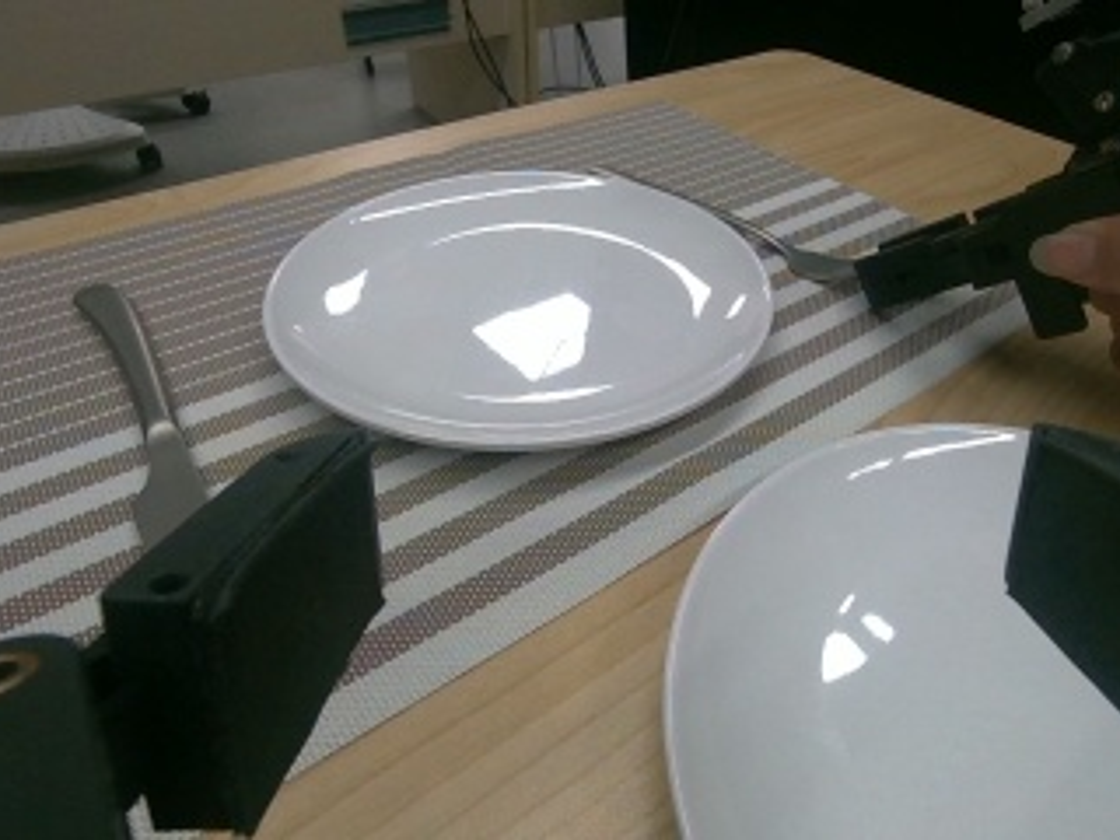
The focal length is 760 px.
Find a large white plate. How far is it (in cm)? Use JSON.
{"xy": [512, 309], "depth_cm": 31.7}
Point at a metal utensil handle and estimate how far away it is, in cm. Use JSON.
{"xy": [99, 299], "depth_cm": 30.5}
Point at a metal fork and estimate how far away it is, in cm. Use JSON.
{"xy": [817, 267], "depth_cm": 35.4}
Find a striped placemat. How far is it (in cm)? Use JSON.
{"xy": [8, 463], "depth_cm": 24.6}
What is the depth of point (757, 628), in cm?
19.6
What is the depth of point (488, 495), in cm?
24.4
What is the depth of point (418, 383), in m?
0.277
